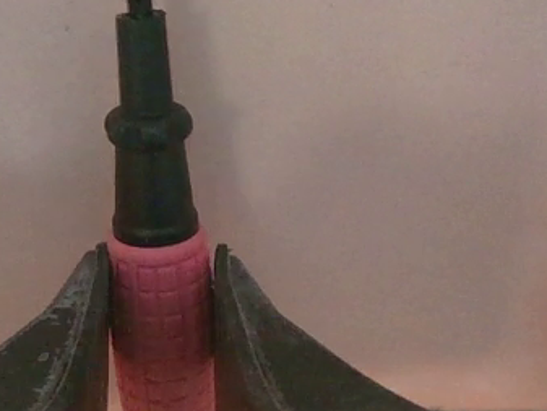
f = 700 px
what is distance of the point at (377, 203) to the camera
16.6 cm
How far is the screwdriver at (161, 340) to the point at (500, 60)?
8.9 cm
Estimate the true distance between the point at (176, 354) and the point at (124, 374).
1.2 cm
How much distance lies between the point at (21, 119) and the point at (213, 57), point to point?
4.2 cm
